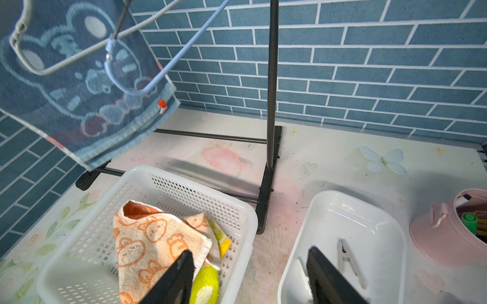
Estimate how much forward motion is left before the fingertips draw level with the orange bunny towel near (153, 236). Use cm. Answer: 17.8 cm.
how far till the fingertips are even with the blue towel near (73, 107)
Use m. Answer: 0.276 m.
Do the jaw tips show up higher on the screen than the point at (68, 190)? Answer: No.
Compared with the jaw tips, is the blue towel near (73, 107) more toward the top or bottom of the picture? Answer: Top.
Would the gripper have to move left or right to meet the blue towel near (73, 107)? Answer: Left.
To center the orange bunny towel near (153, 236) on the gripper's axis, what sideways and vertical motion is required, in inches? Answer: Left: 7.5 in, then down: 7.9 in.
